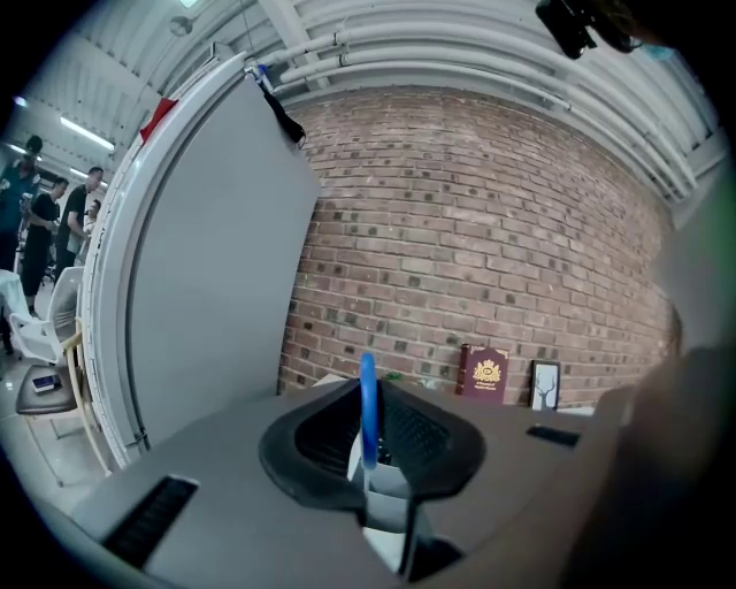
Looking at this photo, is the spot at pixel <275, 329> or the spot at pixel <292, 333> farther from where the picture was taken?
spot at pixel <292, 333>
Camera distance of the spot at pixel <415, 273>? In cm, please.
61.8
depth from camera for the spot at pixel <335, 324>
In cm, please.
65.9
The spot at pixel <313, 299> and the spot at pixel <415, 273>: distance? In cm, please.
41.5
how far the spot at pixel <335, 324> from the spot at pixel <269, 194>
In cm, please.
49.4
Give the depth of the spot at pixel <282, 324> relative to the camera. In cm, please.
60.5
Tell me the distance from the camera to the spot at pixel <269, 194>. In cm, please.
41.9
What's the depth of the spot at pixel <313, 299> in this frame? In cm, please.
68.9
